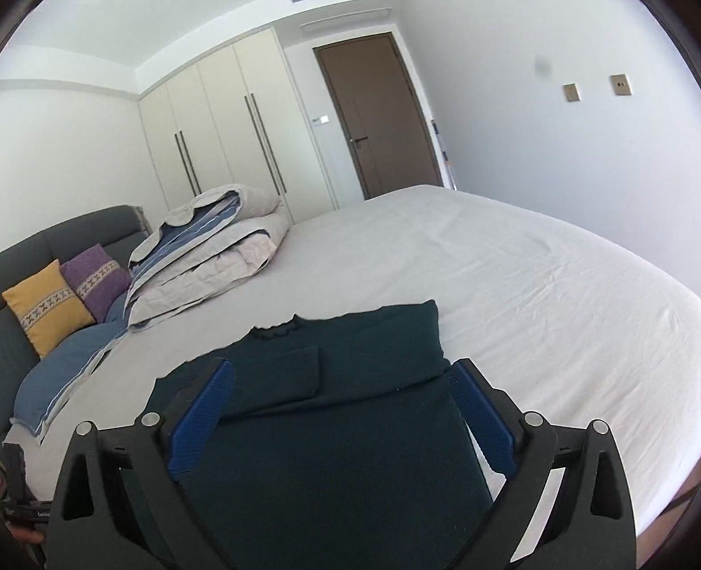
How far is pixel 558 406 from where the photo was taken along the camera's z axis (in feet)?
0.599

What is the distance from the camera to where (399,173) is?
2701mm

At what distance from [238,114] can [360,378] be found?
2.503m

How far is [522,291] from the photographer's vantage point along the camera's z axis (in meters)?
0.349

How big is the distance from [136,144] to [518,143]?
123.47 inches

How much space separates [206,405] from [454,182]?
2.886 metres

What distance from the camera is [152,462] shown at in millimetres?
46

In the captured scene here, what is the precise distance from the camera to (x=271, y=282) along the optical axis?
2.495ft

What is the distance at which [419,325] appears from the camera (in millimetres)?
355

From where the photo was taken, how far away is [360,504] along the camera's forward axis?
175 mm

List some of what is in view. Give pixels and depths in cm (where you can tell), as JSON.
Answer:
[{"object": "wardrobe", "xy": [225, 130], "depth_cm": 199.7}, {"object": "blue pillow", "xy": [60, 370]}, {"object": "sweater", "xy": [330, 442], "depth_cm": 24.5}, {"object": "brown door", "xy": [380, 113], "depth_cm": 243.9}]

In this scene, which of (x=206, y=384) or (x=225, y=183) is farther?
(x=225, y=183)

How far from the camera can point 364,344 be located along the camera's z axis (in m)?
0.367

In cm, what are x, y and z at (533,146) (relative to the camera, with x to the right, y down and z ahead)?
(102.2, -76.3, 113.8)

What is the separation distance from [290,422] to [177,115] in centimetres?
285.8

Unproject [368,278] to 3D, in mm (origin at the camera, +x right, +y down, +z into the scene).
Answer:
(38, -13, 580)

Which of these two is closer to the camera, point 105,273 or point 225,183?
point 105,273

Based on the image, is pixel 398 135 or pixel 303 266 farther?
pixel 398 135
